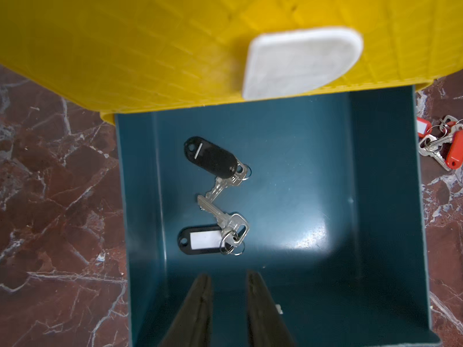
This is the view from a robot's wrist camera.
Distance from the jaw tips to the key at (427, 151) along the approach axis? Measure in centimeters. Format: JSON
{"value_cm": 17.8}
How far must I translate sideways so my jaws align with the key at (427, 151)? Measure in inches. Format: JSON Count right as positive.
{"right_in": 10.4}
